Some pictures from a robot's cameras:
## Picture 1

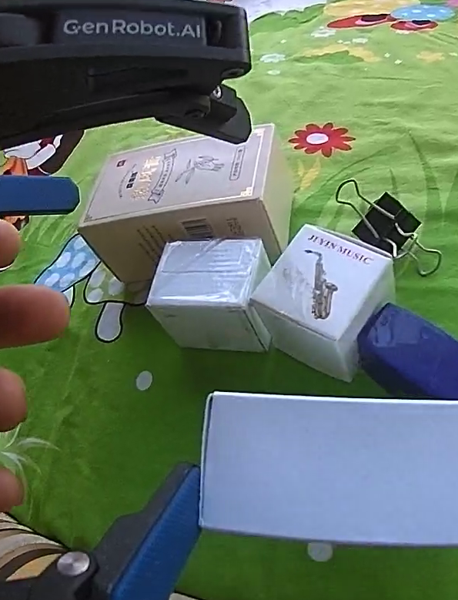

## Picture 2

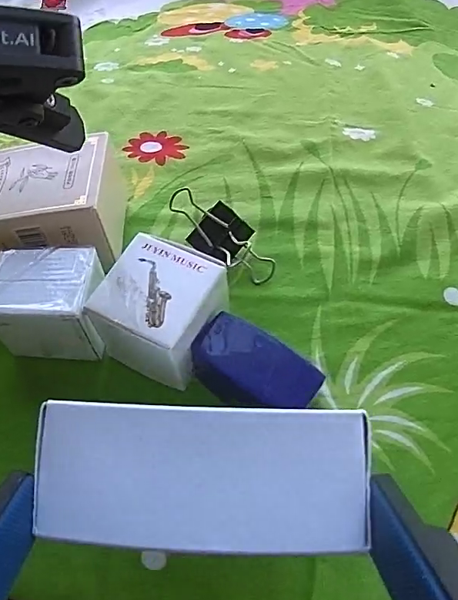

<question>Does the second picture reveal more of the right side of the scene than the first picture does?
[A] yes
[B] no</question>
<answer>A</answer>
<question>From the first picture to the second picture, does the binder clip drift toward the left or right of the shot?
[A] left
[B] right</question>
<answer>A</answer>
